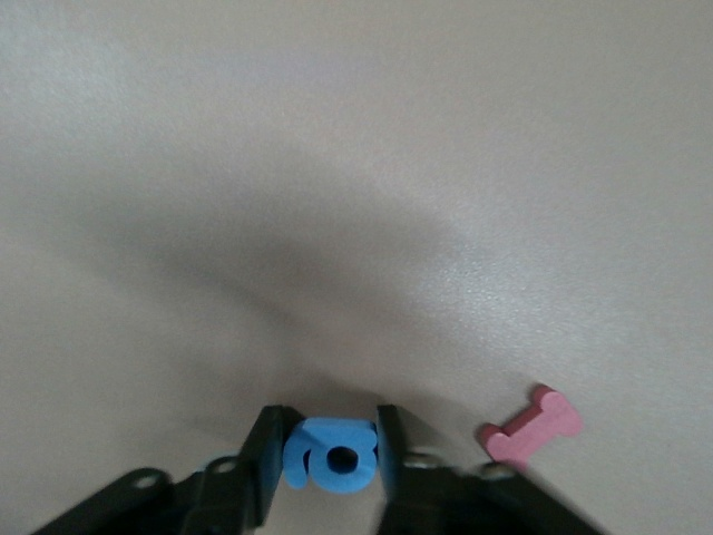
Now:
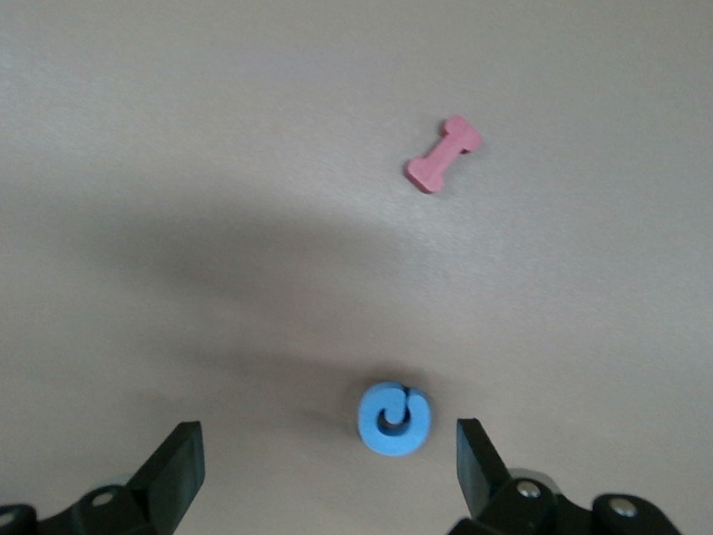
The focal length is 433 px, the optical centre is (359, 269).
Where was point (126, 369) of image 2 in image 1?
out of view
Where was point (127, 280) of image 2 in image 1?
hidden
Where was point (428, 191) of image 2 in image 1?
hidden
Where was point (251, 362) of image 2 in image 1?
out of view
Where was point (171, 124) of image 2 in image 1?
[218, 336]
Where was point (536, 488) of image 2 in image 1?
on the gripper
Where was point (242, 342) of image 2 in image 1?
out of view
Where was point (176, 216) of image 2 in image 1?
[205, 440]
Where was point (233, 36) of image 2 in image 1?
[307, 250]
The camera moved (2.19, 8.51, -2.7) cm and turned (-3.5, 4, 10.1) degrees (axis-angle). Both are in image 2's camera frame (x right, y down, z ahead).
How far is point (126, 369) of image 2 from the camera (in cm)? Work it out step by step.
Same point in image 1: out of view, so can't triangulate
Depth by eye: about 18.8 cm
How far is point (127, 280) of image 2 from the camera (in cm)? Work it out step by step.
Same point in image 1: hidden, so can't triangulate
Depth by eye: about 18.5 cm
